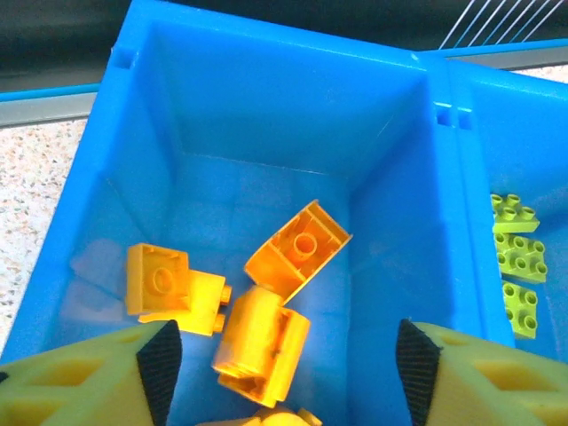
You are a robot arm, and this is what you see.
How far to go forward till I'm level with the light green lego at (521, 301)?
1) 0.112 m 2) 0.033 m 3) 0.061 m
1) 0.112 m
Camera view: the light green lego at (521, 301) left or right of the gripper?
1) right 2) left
1) right
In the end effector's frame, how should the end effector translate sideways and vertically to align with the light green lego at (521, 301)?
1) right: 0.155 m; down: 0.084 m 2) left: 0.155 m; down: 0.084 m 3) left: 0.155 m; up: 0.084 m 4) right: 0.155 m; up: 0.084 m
1) right: 0.155 m; down: 0.084 m
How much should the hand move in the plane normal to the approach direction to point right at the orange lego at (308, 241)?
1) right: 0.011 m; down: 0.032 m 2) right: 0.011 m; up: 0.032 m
1) right: 0.011 m; down: 0.032 m
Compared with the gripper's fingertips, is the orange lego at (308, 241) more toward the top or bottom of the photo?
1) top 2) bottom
1) top
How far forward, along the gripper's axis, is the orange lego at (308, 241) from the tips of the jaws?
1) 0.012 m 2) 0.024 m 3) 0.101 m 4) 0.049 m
3) 0.101 m
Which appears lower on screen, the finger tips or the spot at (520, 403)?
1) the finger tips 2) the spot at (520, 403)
2) the spot at (520, 403)
